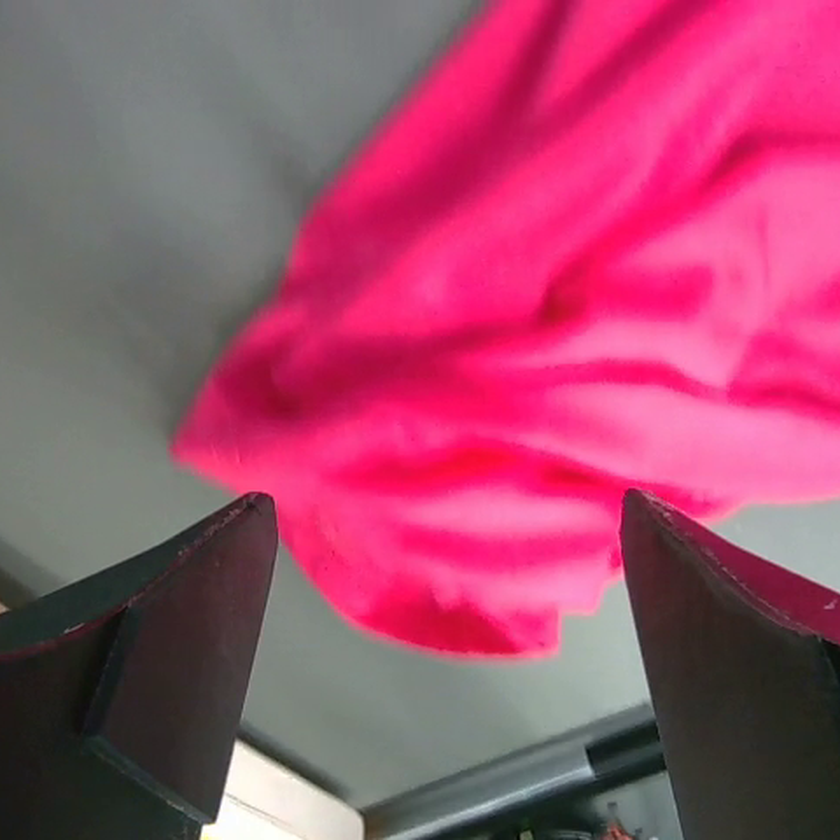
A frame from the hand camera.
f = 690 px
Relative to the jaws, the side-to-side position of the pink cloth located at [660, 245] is 5 cm to the right.
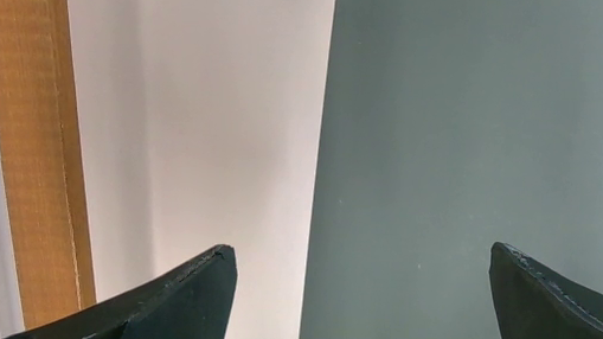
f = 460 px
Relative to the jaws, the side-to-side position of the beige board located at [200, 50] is 9 cm to the left.
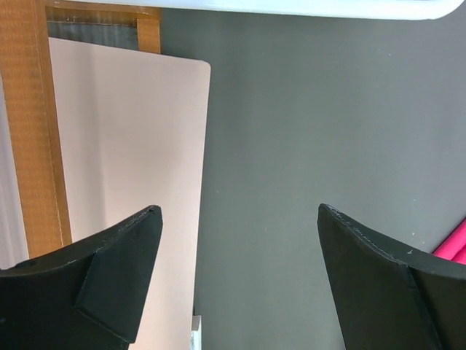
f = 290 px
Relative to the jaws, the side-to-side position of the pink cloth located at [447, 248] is 28 cm to the right.
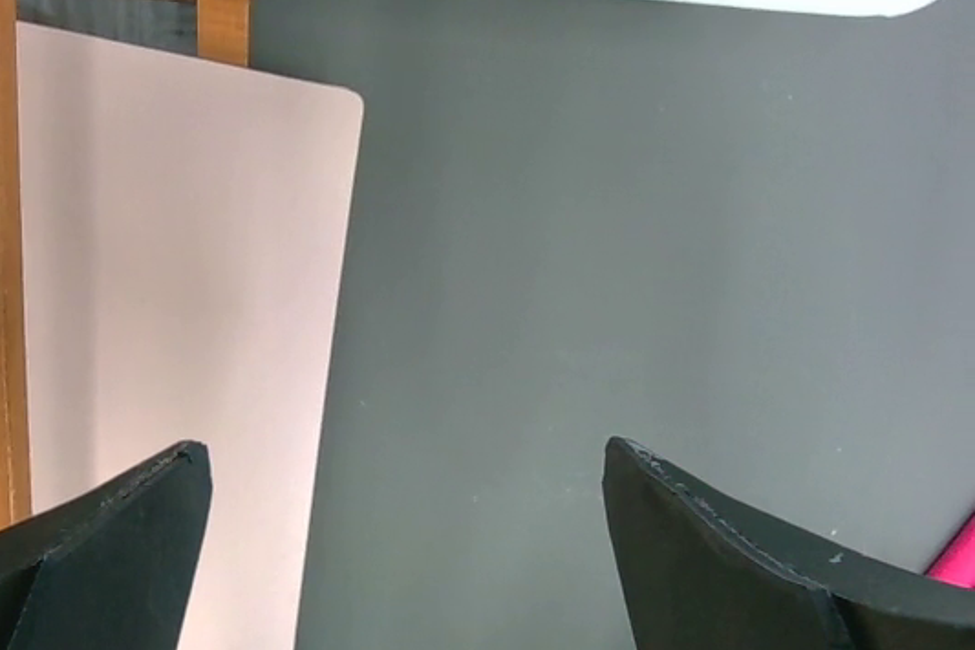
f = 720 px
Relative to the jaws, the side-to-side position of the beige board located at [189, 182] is 8 cm to the left.
